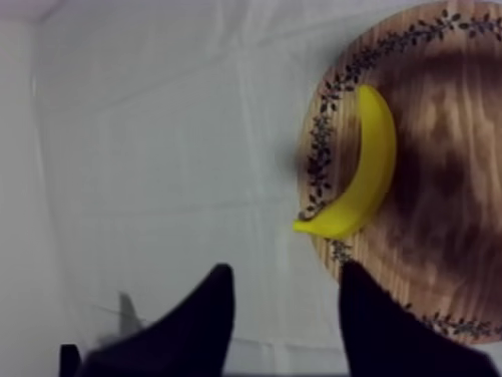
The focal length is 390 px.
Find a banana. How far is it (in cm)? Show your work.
Position in the image: (345, 215)
Edges: (326, 236), (387, 108)
Size in the image = sqrt((387 - 326)^2 + (236 - 108)^2) = 142 px
Actual size: about 12.4 cm
Distance from the camera = focal length * actual size / size in the image = 390 * 12.4 / 142 = 34.1 cm
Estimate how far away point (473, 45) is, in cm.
28.9
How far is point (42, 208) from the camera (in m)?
0.630
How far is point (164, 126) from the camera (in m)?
0.456
